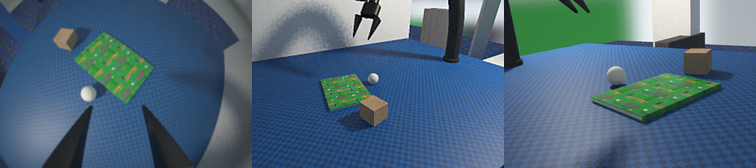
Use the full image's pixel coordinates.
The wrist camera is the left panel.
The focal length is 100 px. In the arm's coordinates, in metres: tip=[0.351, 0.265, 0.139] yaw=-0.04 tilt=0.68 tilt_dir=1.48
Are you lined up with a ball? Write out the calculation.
Ball: pixel (88, 93)
Where the gripper would land, going straight down: (114, 106)
Error right in the picture ≈ -0.073 m
Error up in the picture ≈ 0.034 m
Picture right, in the arm's axes = (cos(yaw), sin(yaw)) = (cos(-0.04), sin(-0.04)) = (0.999, -0.040)
Picture up, in the arm's axes = (-sin(yaw), cos(yaw)) = (0.040, 0.999)
Move = error right * picture right + error up * picture up = -0.073 * (0.999, -0.040) + 0.034 * (0.040, 0.999) = (-0.072, 0.037) m
Goal = tip + move = (0.351, 0.265) + (-0.072, 0.037) = (0.279, 0.302) m
Distance to move = sqrt((-0.072)^2 + 0.037^2) = 0.081 m
Lined up (within 0.02 m)? 0.081 >= 0.02, so no
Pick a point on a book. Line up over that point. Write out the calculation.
Book: pixel (114, 66)
Where the gripper would land, going straight down: (114, 106)
Error right in the picture ≈ -0.001 m
Error up in the picture ≈ 0.127 m
Picture right, in the arm's axes = (cos(yaw), sin(yaw)) = (cos(-0.04), sin(-0.04)) = (0.999, -0.040)
Picture up, in the arm's axes = (-sin(yaw), cos(yaw)) = (0.040, 0.999)
Move = error right * picture right + error up * picture up = -0.001 * (0.999, -0.040) + 0.127 * (0.040, 0.999) = (0.004, 0.127) m
Goal = tip + move = (0.351, 0.265) + (0.004, 0.127) = (0.355, 0.392) m
Distance to move = sqrt(0.004^2 + 0.127^2) = 0.127 m
Lined up before the move (within 0.02 m)? 0.127 >= 0.02, so no
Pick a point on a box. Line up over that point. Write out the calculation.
Box: pixel (66, 39)
Where the gripper would land, going straight down: (114, 106)
Error right in the picture ≈ -0.168 m
Error up in the picture ≈ 0.214 m
Picture right, in the arm's axes = (cos(yaw), sin(yaw)) = (cos(-0.04), sin(-0.04)) = (0.999, -0.040)
Picture up, in the arm's axes = (-sin(yaw), cos(yaw)) = (0.040, 0.999)
Move = error right * picture right + error up * picture up = -0.168 * (0.999, -0.040) + 0.214 * (0.040, 0.999) = (-0.159, 0.221) m
Goal = tip + move = (0.351, 0.265) + (-0.159, 0.221) = (0.192, 0.486) m
Distance to move = sqrt((-0.159)^2 + 0.221^2) = 0.272 m
Lined up before the move (within 0.02 m)? 0.272 >= 0.02, so no
